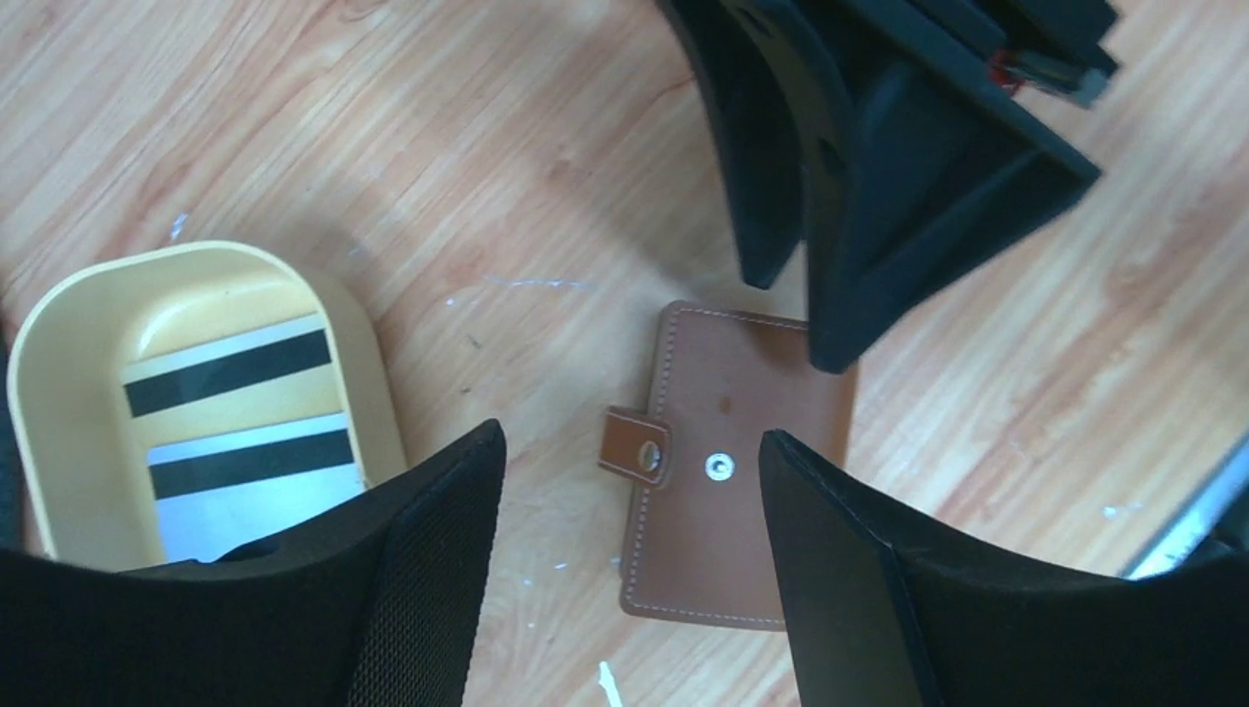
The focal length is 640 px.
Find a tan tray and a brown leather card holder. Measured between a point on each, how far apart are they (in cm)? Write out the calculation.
Tan tray: at (201, 408), depth ≈ 22.8 cm
Brown leather card holder: at (740, 386), depth ≈ 21.1 cm
Offset across the image ≈ 19.2 cm
Depth offset = 22.8 - 21.1 = 1.7 cm
Distance = √(offset across the image² + depth offset²) = √(19.2² + 1.7²) = 19.3 cm
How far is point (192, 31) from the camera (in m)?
0.24
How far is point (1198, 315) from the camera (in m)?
0.24
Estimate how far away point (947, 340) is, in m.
0.24
